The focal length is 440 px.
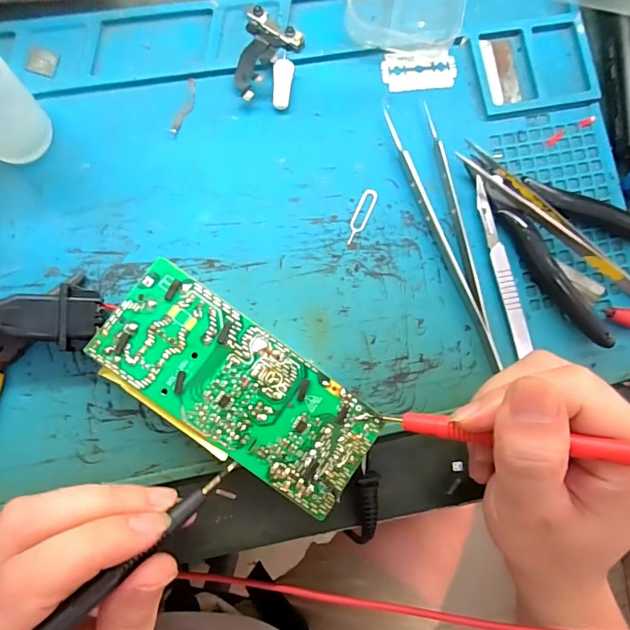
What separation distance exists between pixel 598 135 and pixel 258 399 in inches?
9.67

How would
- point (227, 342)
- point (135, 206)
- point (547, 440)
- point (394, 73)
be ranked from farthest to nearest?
point (394, 73) → point (135, 206) → point (227, 342) → point (547, 440)

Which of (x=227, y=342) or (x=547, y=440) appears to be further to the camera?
(x=227, y=342)

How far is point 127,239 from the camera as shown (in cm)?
23.2

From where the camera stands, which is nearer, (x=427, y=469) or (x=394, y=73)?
(x=427, y=469)

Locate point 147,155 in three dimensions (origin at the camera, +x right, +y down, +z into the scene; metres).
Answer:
(-0.088, -0.083, 0.236)

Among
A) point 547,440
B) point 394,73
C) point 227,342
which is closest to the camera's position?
point 547,440

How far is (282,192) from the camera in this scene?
0.25 meters

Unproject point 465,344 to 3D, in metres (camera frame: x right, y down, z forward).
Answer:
(0.081, 0.017, 0.244)

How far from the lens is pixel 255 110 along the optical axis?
0.25 metres

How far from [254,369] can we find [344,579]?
37.7cm

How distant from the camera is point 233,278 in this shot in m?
0.23

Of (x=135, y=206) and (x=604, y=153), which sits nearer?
(x=135, y=206)

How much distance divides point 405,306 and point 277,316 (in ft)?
0.23

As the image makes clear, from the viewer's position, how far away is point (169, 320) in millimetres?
205

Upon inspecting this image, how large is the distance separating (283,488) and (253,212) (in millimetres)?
142

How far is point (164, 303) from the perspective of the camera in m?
0.21

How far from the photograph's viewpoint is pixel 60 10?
24.5 cm

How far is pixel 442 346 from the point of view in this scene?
0.24 meters

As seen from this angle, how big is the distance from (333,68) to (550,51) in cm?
12.9

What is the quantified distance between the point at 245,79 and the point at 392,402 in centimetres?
19.0

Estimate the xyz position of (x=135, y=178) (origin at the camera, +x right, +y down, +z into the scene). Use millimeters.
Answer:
(-94, -70, 233)

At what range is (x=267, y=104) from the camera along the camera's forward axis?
24.9 cm
